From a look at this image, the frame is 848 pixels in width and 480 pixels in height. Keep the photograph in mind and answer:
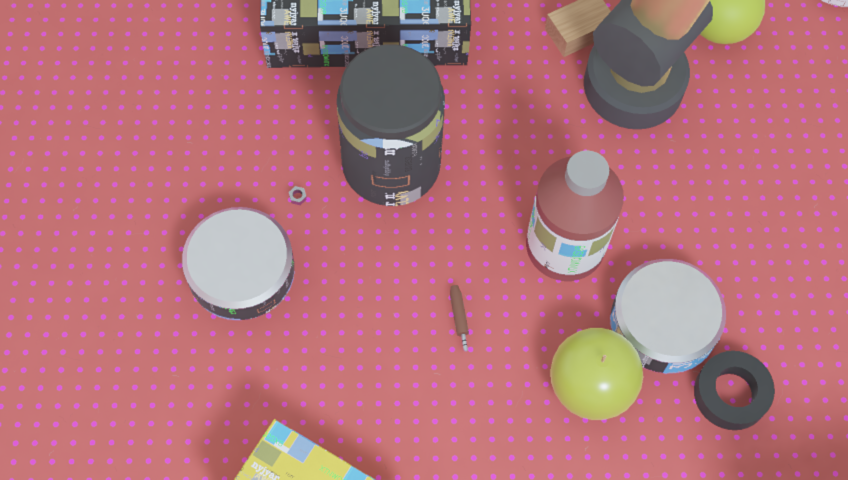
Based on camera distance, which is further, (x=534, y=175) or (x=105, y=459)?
(x=534, y=175)

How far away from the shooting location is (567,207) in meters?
0.961

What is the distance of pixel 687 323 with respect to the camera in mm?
1007

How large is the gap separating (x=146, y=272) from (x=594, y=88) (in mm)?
393

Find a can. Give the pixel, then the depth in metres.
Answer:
(669, 314), 1.010 metres

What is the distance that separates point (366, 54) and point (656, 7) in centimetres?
21.6

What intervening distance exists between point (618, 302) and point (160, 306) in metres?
0.357

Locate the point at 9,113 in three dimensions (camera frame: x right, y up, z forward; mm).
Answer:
(-346, 106, 1107)

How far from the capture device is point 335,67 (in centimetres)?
113.0

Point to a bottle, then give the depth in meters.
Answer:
[574,216], 0.963 meters

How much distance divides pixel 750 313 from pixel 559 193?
204 mm

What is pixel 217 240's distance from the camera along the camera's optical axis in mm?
1027

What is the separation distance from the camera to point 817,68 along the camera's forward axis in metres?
1.139

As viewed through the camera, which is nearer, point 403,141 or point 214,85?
point 403,141

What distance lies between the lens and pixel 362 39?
1090mm

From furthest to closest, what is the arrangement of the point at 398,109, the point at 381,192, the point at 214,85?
1. the point at 214,85
2. the point at 381,192
3. the point at 398,109

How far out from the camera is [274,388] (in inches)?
40.05

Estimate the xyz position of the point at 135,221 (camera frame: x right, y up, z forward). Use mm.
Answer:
(-233, 15, 1070)

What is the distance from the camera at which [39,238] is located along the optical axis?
3.486 ft
